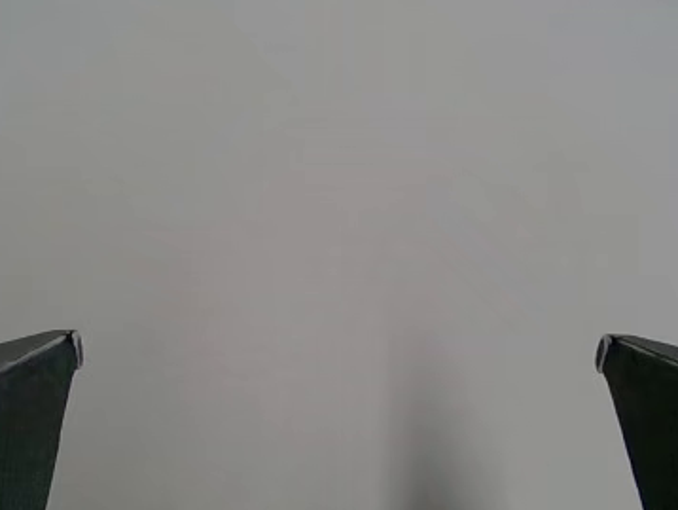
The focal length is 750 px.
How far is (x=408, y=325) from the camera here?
0.154 m

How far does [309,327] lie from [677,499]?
79 millimetres

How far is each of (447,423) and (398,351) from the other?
0.70 inches

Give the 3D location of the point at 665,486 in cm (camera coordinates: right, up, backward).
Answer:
(3.7, -2.6, -8.4)

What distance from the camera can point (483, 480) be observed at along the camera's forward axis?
0.428 feet

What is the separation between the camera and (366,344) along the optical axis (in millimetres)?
148

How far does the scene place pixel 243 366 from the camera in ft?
0.444

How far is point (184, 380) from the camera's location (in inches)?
5.08

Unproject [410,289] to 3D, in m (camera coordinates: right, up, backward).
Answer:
(0.015, -0.007, -0.161)

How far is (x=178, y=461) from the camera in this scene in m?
0.117

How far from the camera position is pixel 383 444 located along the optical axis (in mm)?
131

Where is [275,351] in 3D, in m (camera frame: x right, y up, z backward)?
(-0.012, -0.018, -0.140)

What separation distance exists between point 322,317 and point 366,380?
0.017 metres

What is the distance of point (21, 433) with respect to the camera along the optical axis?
7.7 cm

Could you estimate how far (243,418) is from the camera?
0.127 meters
